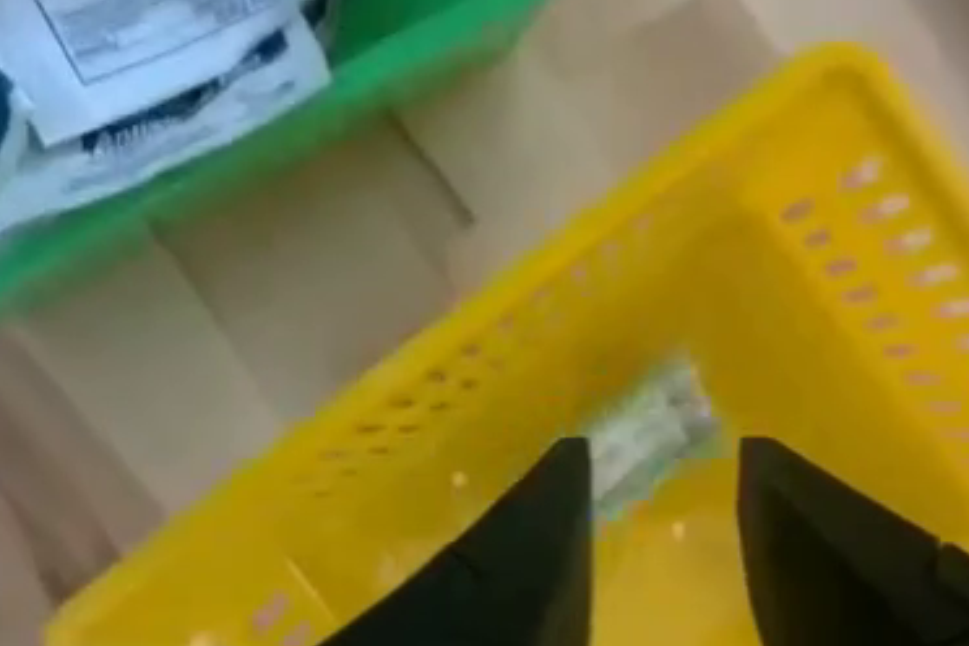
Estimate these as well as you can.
Please estimate how far the pale strip at pixel (649,438) lies ahead of the gripper tips along its pointing axis. [inches] Round it. Leave out the unit.
Answer:
2
